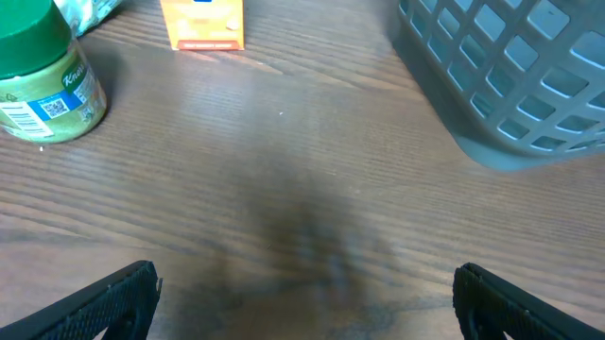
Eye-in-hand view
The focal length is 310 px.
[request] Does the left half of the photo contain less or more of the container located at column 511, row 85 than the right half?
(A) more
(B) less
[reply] B
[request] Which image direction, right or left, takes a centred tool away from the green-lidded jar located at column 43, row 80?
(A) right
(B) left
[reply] A
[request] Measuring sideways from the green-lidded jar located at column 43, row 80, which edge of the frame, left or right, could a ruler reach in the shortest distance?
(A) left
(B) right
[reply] A
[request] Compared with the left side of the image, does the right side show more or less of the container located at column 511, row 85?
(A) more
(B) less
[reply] A
